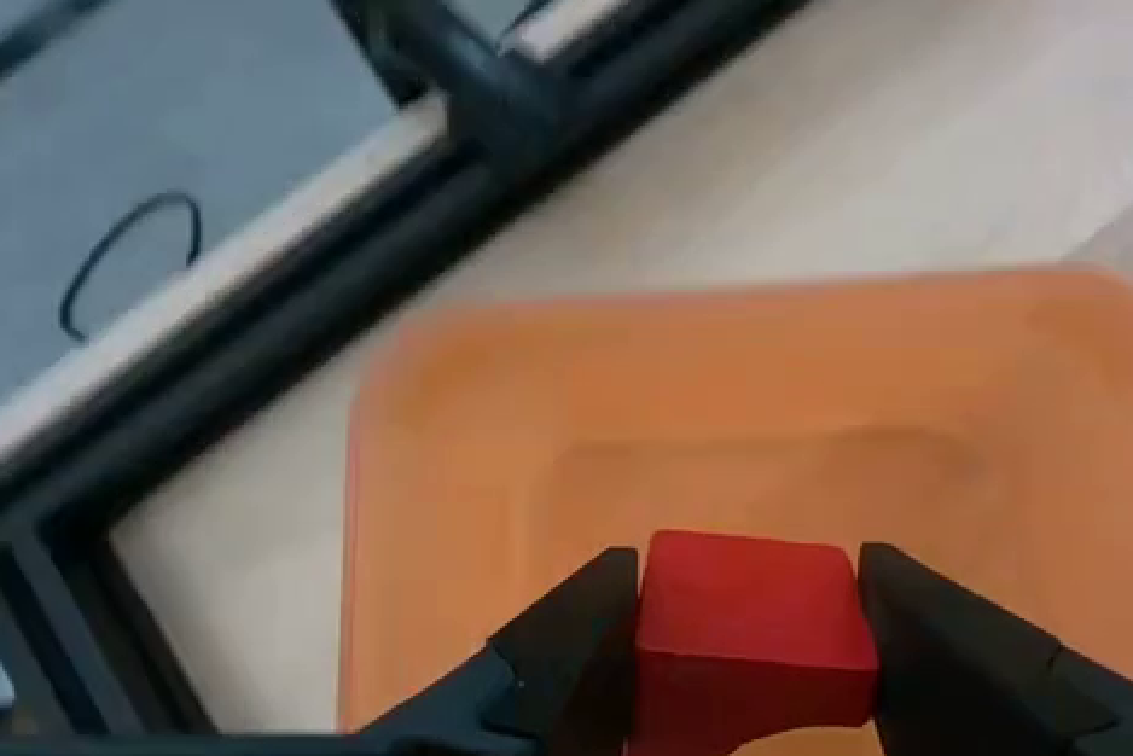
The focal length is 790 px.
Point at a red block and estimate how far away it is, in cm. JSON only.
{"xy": [757, 660], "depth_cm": 8.9}
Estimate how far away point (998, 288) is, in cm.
19.3
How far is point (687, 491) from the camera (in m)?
0.191
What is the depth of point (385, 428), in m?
0.202
